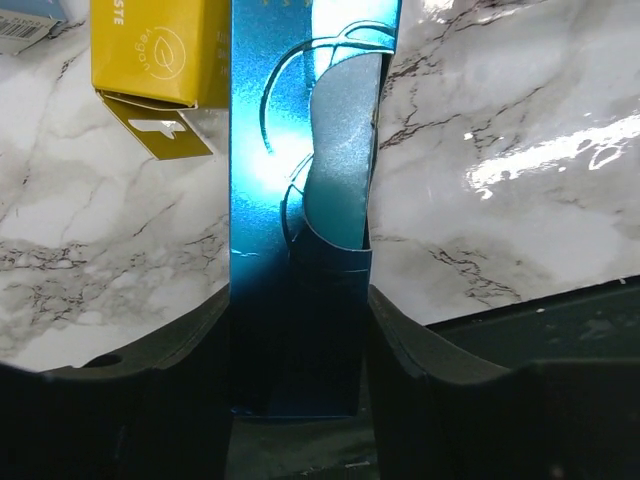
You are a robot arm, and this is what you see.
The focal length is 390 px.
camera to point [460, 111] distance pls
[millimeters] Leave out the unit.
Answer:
140
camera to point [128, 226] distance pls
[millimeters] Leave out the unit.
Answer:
169
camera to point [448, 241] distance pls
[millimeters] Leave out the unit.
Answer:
156
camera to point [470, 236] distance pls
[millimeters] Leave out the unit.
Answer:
154
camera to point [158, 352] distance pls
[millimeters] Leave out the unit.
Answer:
84
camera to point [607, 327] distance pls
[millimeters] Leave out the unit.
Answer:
159
